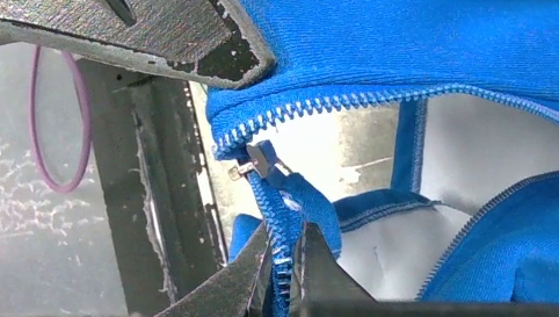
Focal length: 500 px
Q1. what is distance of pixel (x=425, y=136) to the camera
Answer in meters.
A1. 0.392

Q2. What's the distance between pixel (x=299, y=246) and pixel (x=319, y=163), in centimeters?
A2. 31.3

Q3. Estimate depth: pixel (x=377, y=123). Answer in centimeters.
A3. 41.0

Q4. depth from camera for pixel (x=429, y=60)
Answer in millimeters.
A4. 140

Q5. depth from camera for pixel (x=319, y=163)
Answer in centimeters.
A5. 42.8

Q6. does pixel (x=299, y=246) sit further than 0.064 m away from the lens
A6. yes

